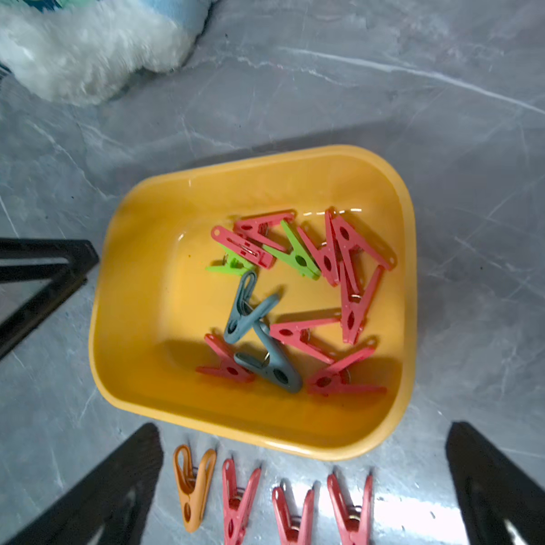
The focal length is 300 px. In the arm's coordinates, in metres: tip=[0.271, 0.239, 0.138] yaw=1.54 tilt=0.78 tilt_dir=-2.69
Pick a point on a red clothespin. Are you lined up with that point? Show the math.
Red clothespin: pixel (236, 504)
Spot straight below the gripper: (373, 384)
Offset right in the picture ~ -0.109 m
Offset up in the picture ~ -0.089 m
Picture right, in the arm's axes = (cos(yaw), sin(yaw)) = (cos(1.54), sin(1.54)) = (0.031, 1.000)
Picture up, in the arm's axes = (-sin(yaw), cos(yaw)) = (-1.000, 0.031)
Move = offset right * picture right + offset up * picture up = -0.109 * (0.031, 1.000) + (-0.089) * (-1.000, 0.031) = (0.086, -0.112) m
Target = tip + move = (0.271, 0.239) + (0.086, -0.112) = (0.357, 0.127) m
Distance to move = sqrt(0.086**2 + (-0.112)**2) = 0.141 m
Lined up (within 0.02 m)? 0.141 >= 0.02, so no
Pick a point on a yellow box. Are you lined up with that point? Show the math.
Yellow box: pixel (163, 301)
Spot straight below the gripper: (373, 384)
Offset right in the picture ~ -0.194 m
Offset up in the picture ~ 0.057 m
Picture right, in the arm's axes = (cos(yaw), sin(yaw)) = (cos(1.54), sin(1.54)) = (0.031, 1.000)
Picture up, in the arm's axes = (-sin(yaw), cos(yaw)) = (-1.000, 0.031)
Move = offset right * picture right + offset up * picture up = -0.194 * (0.031, 1.000) + 0.057 * (-1.000, 0.031) = (-0.063, -0.192) m
Target = tip + move = (0.271, 0.239) + (-0.063, -0.192) = (0.208, 0.047) m
Distance to move = sqrt((-0.063)**2 + (-0.192)**2) = 0.202 m
Lined up (within 0.02 m)? 0.202 >= 0.02, so no
